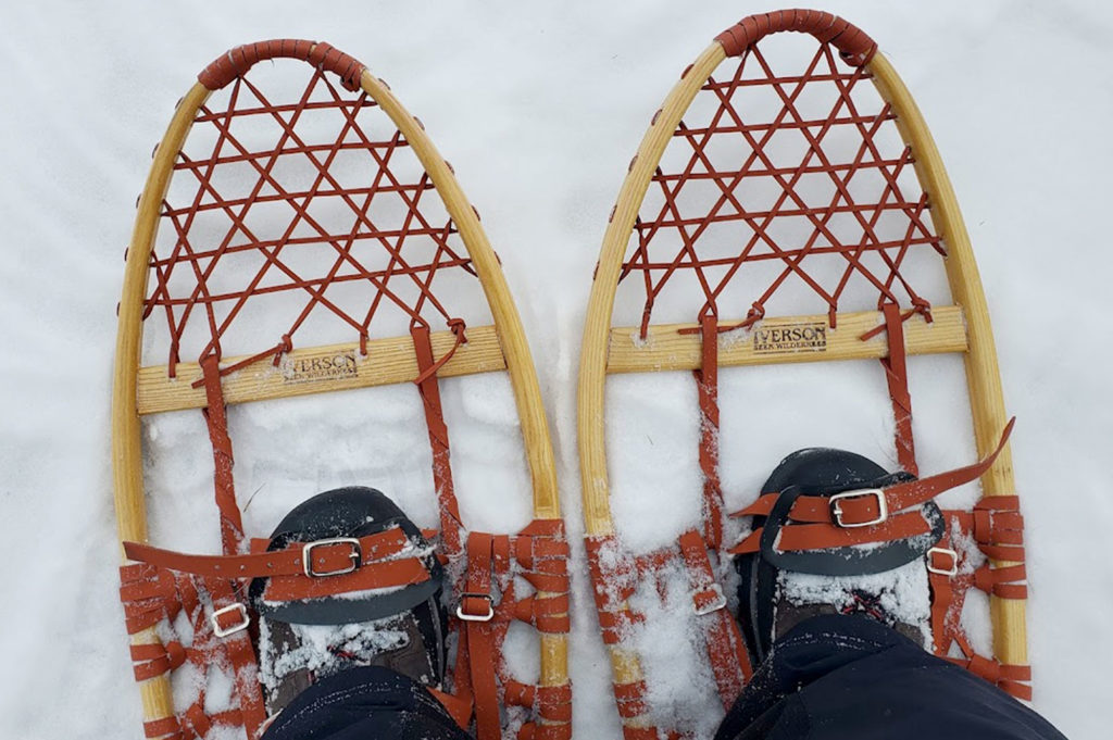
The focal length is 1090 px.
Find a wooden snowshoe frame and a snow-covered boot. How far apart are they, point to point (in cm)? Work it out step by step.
Wooden snowshoe frame: at (850, 338), depth ~ 69.3 cm
Snow-covered boot: at (350, 596), depth ~ 65.5 cm
Gap across the image ~ 34.7 cm
Depth gap = 69.3 - 65.5 = 3.8 cm
Distance = sqrt(gap across the image**2 + depth gap**2) = sqrt(34.7**2 + 3.8**2) = 34.9 cm
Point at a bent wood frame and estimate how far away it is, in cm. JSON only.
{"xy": [684, 348], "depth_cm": 68.7}
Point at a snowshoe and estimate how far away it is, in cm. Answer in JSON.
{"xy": [761, 327], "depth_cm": 68.9}
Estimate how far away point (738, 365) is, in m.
0.694
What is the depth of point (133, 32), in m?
0.737
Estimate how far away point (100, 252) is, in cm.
72.4
